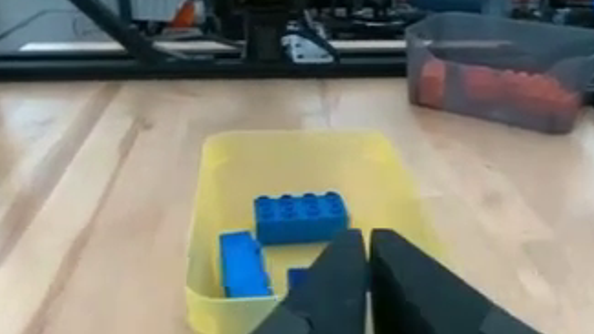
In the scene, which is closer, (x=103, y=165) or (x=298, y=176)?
(x=298, y=176)

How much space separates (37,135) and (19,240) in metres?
0.189

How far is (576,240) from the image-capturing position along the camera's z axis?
409 millimetres

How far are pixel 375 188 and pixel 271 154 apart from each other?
0.078 meters

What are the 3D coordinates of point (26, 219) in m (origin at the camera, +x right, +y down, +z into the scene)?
(-0.195, 0.038, 0.430)

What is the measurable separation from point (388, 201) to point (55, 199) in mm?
252

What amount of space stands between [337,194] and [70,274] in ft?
0.596

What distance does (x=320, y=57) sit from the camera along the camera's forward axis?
2.427 feet

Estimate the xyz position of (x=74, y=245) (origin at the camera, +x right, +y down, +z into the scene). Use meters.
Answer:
(-0.150, 0.053, 0.401)

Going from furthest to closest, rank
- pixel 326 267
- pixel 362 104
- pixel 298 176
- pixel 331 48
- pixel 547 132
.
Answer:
pixel 331 48, pixel 362 104, pixel 547 132, pixel 298 176, pixel 326 267

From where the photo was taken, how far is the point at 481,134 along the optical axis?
0.578 m

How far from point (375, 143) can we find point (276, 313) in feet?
1.137

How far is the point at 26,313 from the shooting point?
33.9 cm

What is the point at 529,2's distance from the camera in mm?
4139

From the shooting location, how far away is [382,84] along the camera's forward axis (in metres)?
0.711

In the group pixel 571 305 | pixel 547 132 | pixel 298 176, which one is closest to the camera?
pixel 571 305

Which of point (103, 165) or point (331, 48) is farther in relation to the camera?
point (331, 48)

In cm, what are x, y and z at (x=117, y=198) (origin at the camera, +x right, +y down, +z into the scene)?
(-13.8, 2.4, 45.8)

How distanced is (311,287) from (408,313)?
0.013 m

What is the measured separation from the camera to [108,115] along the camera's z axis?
2.007 ft

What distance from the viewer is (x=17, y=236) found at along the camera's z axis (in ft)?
1.345

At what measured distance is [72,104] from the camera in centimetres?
64.5

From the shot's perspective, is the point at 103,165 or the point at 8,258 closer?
the point at 8,258
